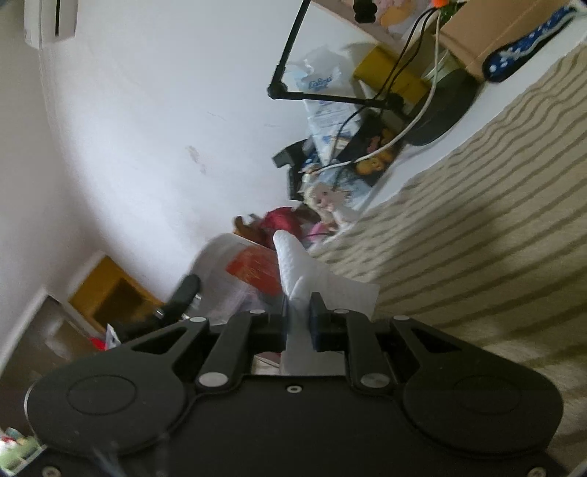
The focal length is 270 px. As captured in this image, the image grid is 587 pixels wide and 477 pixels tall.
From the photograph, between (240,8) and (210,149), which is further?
(210,149)

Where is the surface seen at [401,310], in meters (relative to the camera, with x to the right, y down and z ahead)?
(0.078, 0.054, 0.182)

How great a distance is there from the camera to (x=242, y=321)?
0.280ft

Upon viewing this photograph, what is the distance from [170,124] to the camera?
0.874 meters

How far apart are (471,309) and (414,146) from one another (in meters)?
0.340

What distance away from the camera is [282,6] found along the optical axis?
45.4 centimetres

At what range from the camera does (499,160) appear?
16.9 cm

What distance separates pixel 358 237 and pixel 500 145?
0.704 feet

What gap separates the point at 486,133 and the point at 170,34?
0.849m

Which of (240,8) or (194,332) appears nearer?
(194,332)

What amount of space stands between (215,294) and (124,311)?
3.830 meters

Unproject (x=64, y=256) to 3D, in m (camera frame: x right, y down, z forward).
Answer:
(-2.627, 0.239, 2.301)

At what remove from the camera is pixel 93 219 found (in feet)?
6.960

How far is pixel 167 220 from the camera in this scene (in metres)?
1.411

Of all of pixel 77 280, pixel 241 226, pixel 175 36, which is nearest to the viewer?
pixel 175 36

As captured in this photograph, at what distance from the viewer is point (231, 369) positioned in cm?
5.9

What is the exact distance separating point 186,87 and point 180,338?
0.880m

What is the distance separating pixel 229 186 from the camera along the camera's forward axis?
0.991 metres

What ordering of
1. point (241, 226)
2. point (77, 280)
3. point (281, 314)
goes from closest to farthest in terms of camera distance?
point (281, 314) → point (241, 226) → point (77, 280)

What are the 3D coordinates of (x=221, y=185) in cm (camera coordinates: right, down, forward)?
(-27.8, -19.3, 100.4)

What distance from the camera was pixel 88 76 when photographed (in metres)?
0.830

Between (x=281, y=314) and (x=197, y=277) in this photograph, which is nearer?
(x=281, y=314)

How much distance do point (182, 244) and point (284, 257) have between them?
1.540 metres
